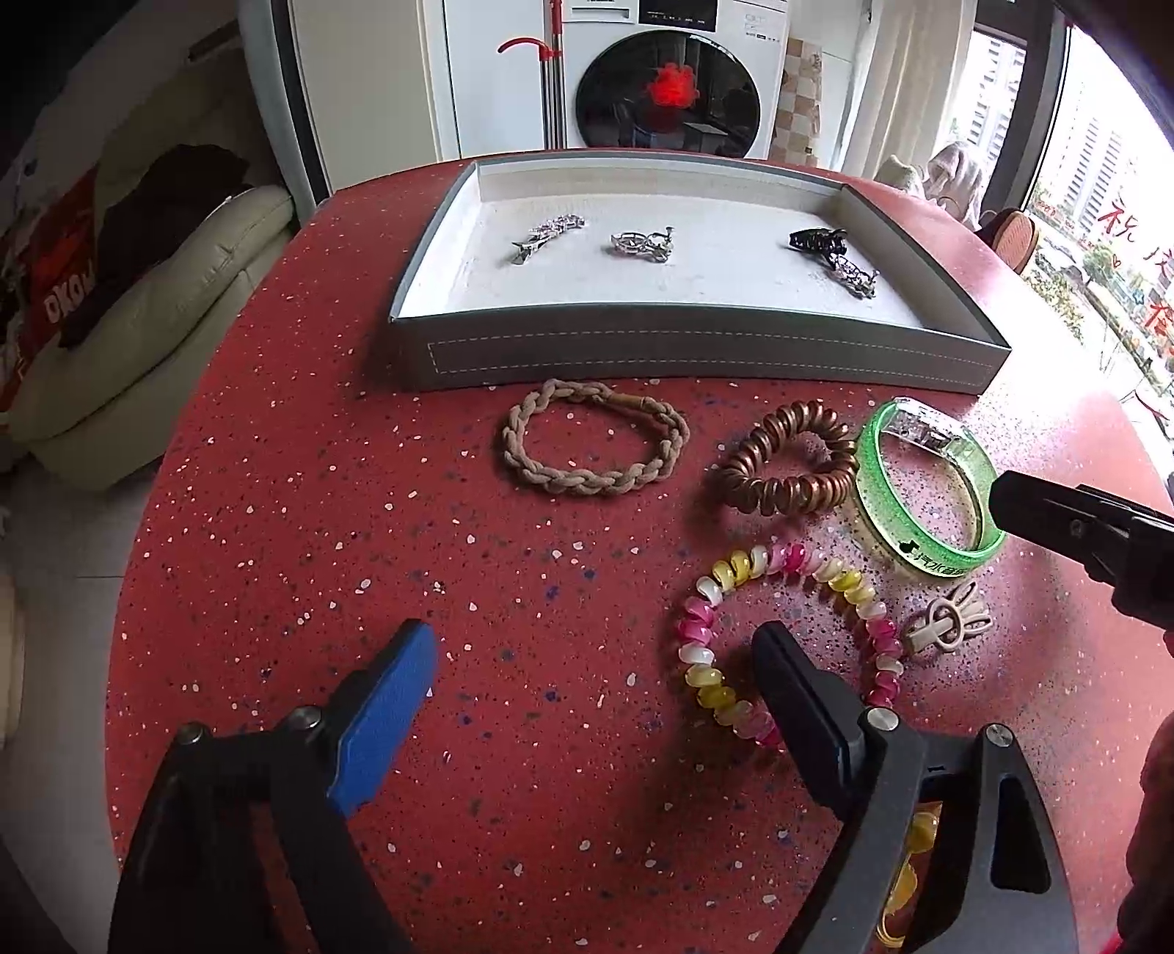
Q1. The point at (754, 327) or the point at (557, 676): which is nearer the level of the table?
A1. the point at (557, 676)

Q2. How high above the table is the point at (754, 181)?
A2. around 2.0 centimeters

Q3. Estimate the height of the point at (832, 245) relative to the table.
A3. around 1.8 centimeters

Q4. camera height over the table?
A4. around 12.3 centimeters

